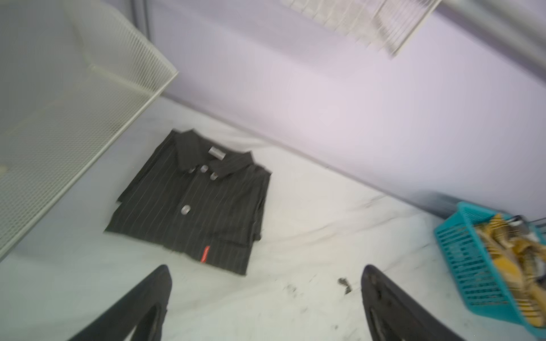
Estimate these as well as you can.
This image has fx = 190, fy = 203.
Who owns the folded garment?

The photo can't show who owns it.

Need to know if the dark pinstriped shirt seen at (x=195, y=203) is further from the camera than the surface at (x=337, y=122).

No.

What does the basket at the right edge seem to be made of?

Plastic

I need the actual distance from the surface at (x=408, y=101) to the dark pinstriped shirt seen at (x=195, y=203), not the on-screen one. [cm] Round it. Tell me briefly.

Around 47 centimetres, point to point.

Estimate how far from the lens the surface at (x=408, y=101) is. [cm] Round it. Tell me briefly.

41 centimetres from the camera.

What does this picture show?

A dark striped collared shirt lies folded on a white marble-look surface, with white mesh racks nearby, a teal basket of yellowish items at the right, and two dark gripper fingers at the bottom.

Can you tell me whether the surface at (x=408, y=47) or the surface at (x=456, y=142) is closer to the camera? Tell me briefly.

The surface at (x=408, y=47) is closest.

